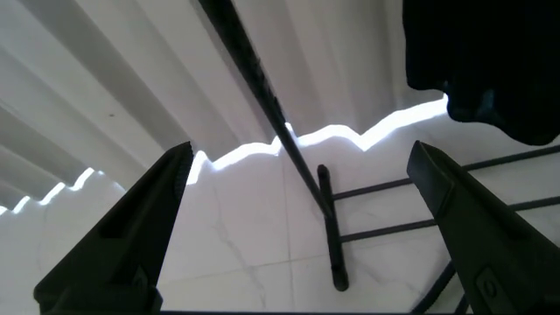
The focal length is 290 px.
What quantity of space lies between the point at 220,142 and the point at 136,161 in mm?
326

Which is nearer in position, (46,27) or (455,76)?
(455,76)

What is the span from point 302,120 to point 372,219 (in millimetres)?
427

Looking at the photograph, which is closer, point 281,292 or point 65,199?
point 281,292

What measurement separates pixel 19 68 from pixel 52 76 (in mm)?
86

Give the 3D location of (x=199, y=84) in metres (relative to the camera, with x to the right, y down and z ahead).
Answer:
(-0.241, -0.241, 0.894)

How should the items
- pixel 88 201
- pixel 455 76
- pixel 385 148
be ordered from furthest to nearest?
pixel 88 201
pixel 385 148
pixel 455 76

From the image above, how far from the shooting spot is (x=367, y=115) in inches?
39.38

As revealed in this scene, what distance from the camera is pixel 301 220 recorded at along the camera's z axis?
0.904m

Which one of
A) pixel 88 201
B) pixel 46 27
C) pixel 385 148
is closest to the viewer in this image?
pixel 46 27

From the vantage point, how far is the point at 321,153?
1.014 m

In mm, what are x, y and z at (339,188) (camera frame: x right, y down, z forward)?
(200, 88, 924)

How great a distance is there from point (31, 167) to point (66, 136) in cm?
52.8

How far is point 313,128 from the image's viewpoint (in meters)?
1.072

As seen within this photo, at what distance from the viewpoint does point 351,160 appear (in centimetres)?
96.0

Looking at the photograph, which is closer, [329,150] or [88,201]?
[329,150]

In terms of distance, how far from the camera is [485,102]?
50.3cm

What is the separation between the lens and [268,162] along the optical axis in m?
1.070

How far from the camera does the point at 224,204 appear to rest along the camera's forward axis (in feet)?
3.393

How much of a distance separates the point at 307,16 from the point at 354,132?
424 millimetres

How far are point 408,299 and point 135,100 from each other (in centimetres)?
96.9

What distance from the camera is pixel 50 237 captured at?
4.117ft

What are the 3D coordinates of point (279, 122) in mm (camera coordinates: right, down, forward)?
(5, -70, 514)
